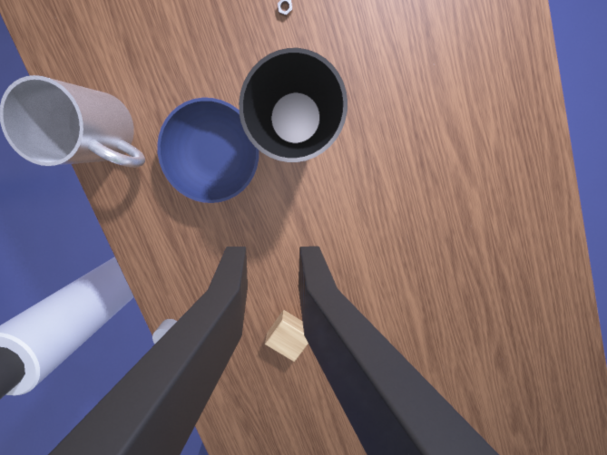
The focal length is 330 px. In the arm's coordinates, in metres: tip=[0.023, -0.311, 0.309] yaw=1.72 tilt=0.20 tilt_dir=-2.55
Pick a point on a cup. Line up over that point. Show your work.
Cup: at (293, 104)
Going straight down, the gripper lands at: (292, 186)
Offset right in the picture: about 0.000 m
Offset up in the picture: about 0.083 m
Picture right, in the arm's axes = (cos(yaw), sin(yaw)) = (cos(1.72), sin(1.72)) = (-0.149, 0.989)
Picture up, in the arm's axes = (-sin(yaw), cos(yaw)) = (-0.989, -0.149)
Move = offset right * picture right + offset up * picture up = 0.000 * (-0.149, 0.989) + 0.083 * (-0.989, -0.149) = (-0.082, -0.012) m
Target = tip + move = (0.023, -0.311) + (-0.082, -0.012) = (-0.059, -0.323) m
Length of the move = sqrt((-0.082)^2 + (-0.012)^2) = 0.083 m
Lined up to begin with (within 0.02 m)? 0.083 >= 0.02, so no
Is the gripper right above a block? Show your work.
Block: at (287, 336)
Going straight down, the gripper lands at: (292, 186)
Offset right in the picture: about -0.002 m
Offset up in the picture: about -0.164 m
Picture right, in the arm's axes = (cos(yaw), sin(yaw)) = (cos(1.72), sin(1.72)) = (-0.149, 0.989)
Picture up, in the arm's axes = (-sin(yaw), cos(yaw)) = (-0.989, -0.149)
Move = offset right * picture right + offset up * picture up = -0.002 * (-0.149, 0.989) + (-0.164) * (-0.989, -0.149) = (0.162, 0.022) m
Target = tip + move = (0.023, -0.311) + (0.162, 0.022) = (0.185, -0.289) m
Length of the move = sqrt(0.162^2 + 0.022^2) = 0.163 m
Lined up (within 0.02 m)? 0.163 >= 0.02, so no
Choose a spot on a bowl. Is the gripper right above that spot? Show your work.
Bowl: at (206, 150)
Going straight down, the gripper lands at: (292, 186)
Offset right in the picture: about -0.091 m
Offset up in the picture: about 0.037 m
Picture right, in the arm's axes = (cos(yaw), sin(yaw)) = (cos(1.72), sin(1.72)) = (-0.149, 0.989)
Picture up, in the arm's axes = (-sin(yaw), cos(yaw)) = (-0.989, -0.149)
Move = offset right * picture right + offset up * picture up = -0.091 * (-0.149, 0.989) + 0.037 * (-0.989, -0.149) = (-0.023, -0.096) m
Target = tip + move = (0.023, -0.311) + (-0.023, -0.096) = (0.000, -0.407) m
Length of the move = sqrt((-0.023)^2 + (-0.096)^2) = 0.099 m
Lined up (within 0.02 m)? 0.099 >= 0.02, so no
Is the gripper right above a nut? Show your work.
Nut: at (281, 4)
Going straight down, the gripper lands at: (292, 186)
Offset right in the picture: about -0.012 m
Offset up in the picture: about 0.174 m
Picture right, in the arm's axes = (cos(yaw), sin(yaw)) = (cos(1.72), sin(1.72)) = (-0.149, 0.989)
Picture up, in the arm's axes = (-sin(yaw), cos(yaw)) = (-0.989, -0.149)
Move = offset right * picture right + offset up * picture up = -0.012 * (-0.149, 0.989) + 0.174 * (-0.989, -0.149) = (-0.170, -0.038) m
Target = tip + move = (0.023, -0.311) + (-0.170, -0.038) = (-0.147, -0.349) m
Length of the move = sqrt((-0.170)^2 + (-0.038)^2) = 0.174 m
Lined up (within 0.02 m)? 0.174 >= 0.02, so no
